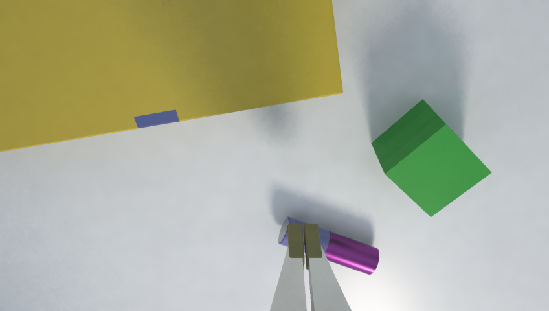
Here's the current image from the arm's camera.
**Which is closest to the gripper fingers — the box at (x=155, y=63) or the cube at (x=428, y=159)? Format: JSON**
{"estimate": "cube"}

**How far ahead of the fingertips, in the direction they point, is the surface at (x=330, y=187), in millimeters? Format: JSON**
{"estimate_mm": 25}

**Determine whether the gripper is lined up with the surface at (x=493, y=24) to a tolerance of 50 mm. Format: JSON**
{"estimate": false}

